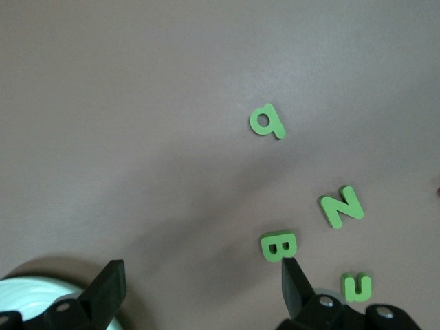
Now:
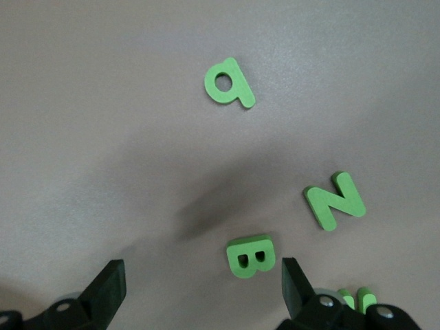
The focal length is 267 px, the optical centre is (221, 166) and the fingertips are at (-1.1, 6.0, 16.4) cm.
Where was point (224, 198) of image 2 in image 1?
[260, 202]
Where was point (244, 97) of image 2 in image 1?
[277, 131]
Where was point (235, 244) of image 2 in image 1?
[267, 236]
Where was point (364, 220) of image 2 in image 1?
[363, 221]
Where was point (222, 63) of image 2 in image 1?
[263, 107]
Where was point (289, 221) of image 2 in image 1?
[307, 221]
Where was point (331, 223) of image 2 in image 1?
[338, 222]
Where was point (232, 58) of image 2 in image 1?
[270, 104]
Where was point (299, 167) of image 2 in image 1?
[315, 181]
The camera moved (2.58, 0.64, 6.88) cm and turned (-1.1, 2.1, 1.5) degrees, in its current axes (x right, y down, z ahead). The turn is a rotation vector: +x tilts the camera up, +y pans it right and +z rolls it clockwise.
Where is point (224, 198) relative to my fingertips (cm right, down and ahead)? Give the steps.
Same point in image 1: (260, 202)
Lens distortion: small
Without the rotation = (260, 202) rotated by (1.1, -2.1, -1.5) degrees = (251, 196)
Disparity in x = 251 − 224 = 27 px
Pixels from centre = 251 − 221 = 30 px
Depth = (focal length × move right − pixels from centre × move ahead) ÷ disparity = (267 × 2.58 − 30 × 6.88) ÷ 27 = (688.86 − 206.4) ÷ 27 = 482.46 ÷ 27 = 17.9 cm
Right of the camera = (x − centre x) × depth ÷ focal length = (224 − 221) × 17.9 ÷ 267 = 0.2 cm
Down from the camera = (y − centre y) × depth ÷ focal length = (198 − 166) × 17.9 ÷ 267 = 2.1 cm
Offset = (right, down, depth) − fingertips = (0.2, 2.1, 17.9) − (-1.1, 6.0, 16.4) = (1.3, -3.9, 1.5) cm
Is that point where the fingertips would close? no
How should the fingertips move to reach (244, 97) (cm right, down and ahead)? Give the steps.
Same point in image 1: (277, 131)
Lens distortion: small
Without the rotation = (277, 131) rotated by (1.1, -2.1, -1.5) degrees = (266, 125)
Disparity in y = 125 − 97 = 28 px
Pixels from centre = 125 − 166 = -41 px
Depth = (focal length × move down − pixels from centre × move ahead) ÷ disparity = (267 × 0.64 − (-41) × 6.88) ÷ 28 = (170.88 − (-282.08)) ÷ 28 = 452.96 ÷ 28 = 16.2 cm
Right of the camera = (x − centre x) × depth ÷ focal length = (244 − 221) × 16.2 ÷ 267 = 1.4 cm
Down from the camera = (y − centre y) × depth ÷ focal length = (97 − 166) × 16.2 ÷ 267 = -4.2 cm
Offset = (right, down, depth) − fingertips = (1.4, -4.2, 16.2) − (-1.1, 6.0, 16.4) = (2.5, -10.2, -0.2) cm
Is that point where the fingertips would close? no
